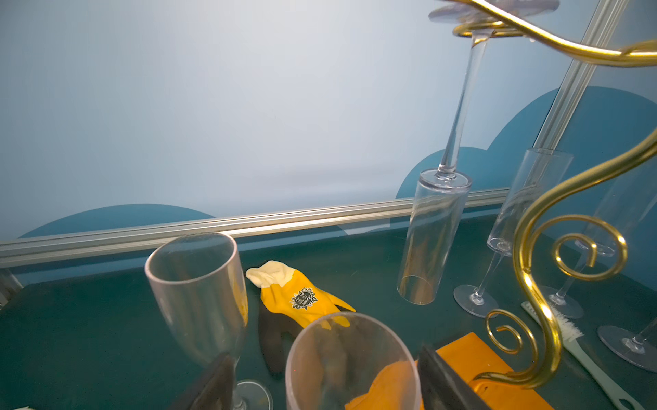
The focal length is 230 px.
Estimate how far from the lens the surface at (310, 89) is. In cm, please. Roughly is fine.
39 centimeters.

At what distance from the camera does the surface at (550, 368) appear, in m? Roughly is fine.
0.15 meters.

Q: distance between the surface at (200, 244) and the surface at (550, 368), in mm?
249 millimeters.

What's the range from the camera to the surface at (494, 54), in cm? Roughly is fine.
46 centimeters.

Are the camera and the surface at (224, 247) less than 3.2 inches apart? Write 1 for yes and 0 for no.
0

